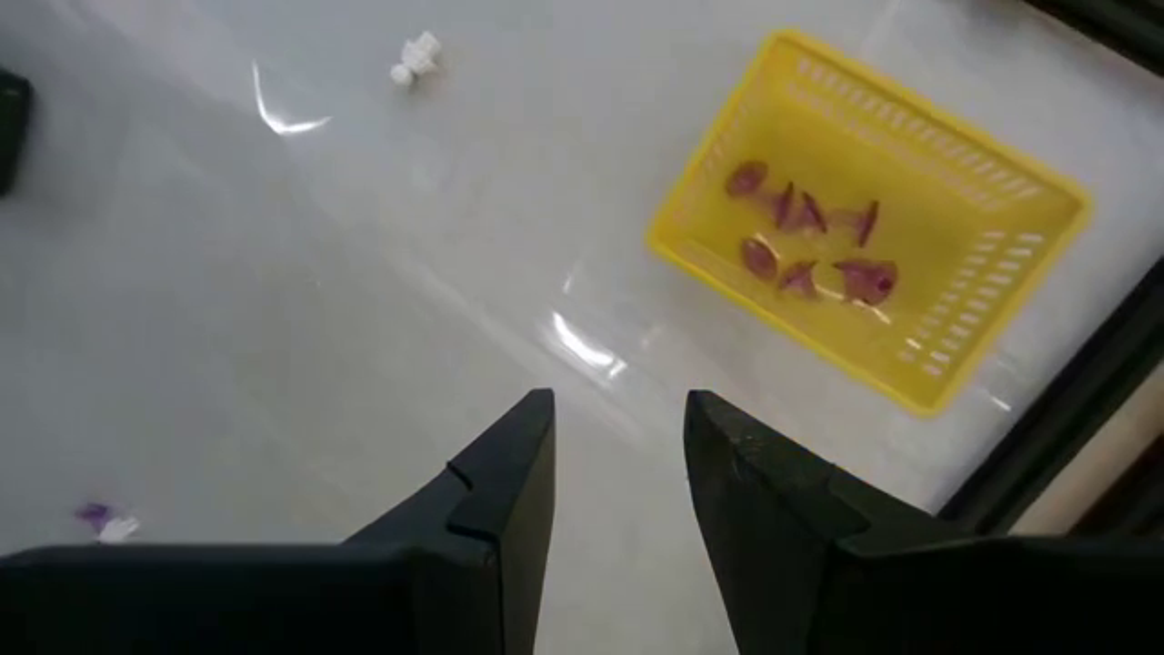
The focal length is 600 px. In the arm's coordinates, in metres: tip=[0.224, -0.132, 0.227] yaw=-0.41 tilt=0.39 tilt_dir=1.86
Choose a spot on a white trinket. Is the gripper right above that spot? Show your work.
White trinket: at (417, 60)
Spot straight below the gripper: (703, 336)
Gap right in the image: about -0.160 m
Gap up in the image: about 0.156 m
Image right, in the arm's axes = (cos(yaw), sin(yaw)) = (cos(-0.41), sin(-0.41)) = (0.917, -0.399)
Image up, in the arm's axes = (-sin(yaw), cos(yaw)) = (0.399, 0.917)
Move = gap right * image right + gap up * image up = -0.160 * (0.917, -0.399) + 0.156 * (0.399, 0.917) = (-0.084, 0.207) m
Target = tip + move = (0.224, -0.132) + (-0.084, 0.207) = (0.140, 0.075) m
Distance to move = sqrt((-0.084)^2 + 0.207^2) = 0.223 m
Lined up (within 0.02 m)? 0.223 >= 0.02, so no
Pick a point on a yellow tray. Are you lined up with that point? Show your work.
Yellow tray: at (1019, 290)
Spot straight below the gripper: (703, 336)
Gap right in the image: about 0.134 m
Gap up in the image: about 0.026 m
Image right, in the arm's axes = (cos(yaw), sin(yaw)) = (cos(-0.41), sin(-0.41)) = (0.917, -0.399)
Image up, in the arm's axes = (-sin(yaw), cos(yaw)) = (0.399, 0.917)
Move = gap right * image right + gap up * image up = 0.134 * (0.917, -0.399) + 0.026 * (0.399, 0.917) = (0.133, -0.030) m
Target = tip + move = (0.224, -0.132) + (0.133, -0.030) = (0.357, -0.162) m
Distance to move = sqrt(0.133^2 + (-0.030)^2) = 0.136 m
Lined up (within 0.02 m)? 0.136 >= 0.02, so no
